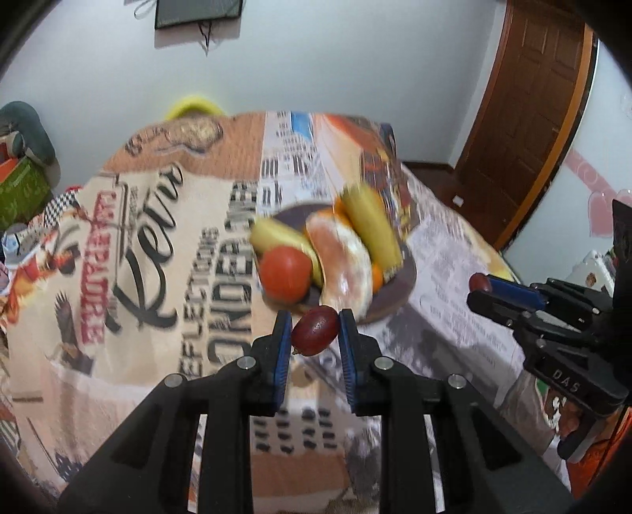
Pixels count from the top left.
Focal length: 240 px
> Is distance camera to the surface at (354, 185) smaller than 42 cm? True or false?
true
